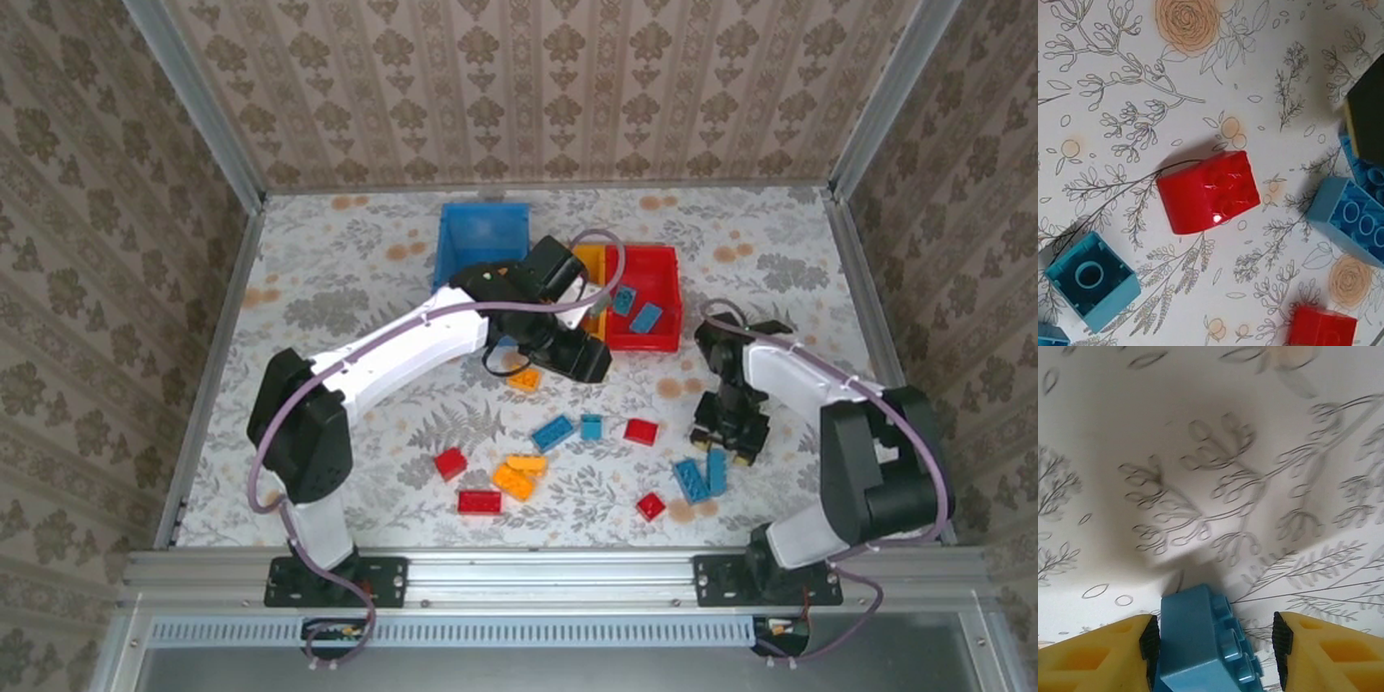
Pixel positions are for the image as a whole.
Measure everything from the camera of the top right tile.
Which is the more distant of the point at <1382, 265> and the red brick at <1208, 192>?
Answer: The point at <1382, 265>.
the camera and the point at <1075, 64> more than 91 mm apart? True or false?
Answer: True.
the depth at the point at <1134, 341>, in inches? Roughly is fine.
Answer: 10 in.
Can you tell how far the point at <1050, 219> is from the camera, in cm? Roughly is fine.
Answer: 22 cm.
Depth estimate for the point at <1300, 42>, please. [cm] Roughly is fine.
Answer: 30 cm.
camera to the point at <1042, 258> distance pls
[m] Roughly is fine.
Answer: 0.22 m.
